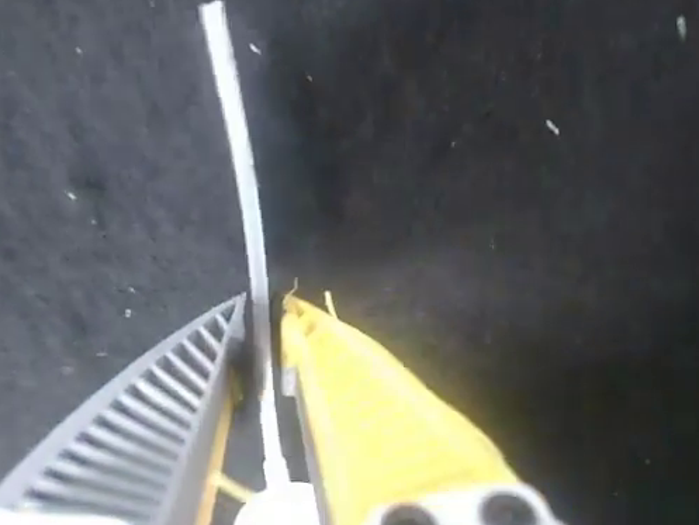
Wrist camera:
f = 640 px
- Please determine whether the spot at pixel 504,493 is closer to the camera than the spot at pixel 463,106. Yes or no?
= Yes
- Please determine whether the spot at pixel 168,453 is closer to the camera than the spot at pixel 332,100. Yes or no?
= Yes
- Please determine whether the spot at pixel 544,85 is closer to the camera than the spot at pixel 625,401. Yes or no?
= Yes
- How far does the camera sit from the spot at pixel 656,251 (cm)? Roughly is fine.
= 14
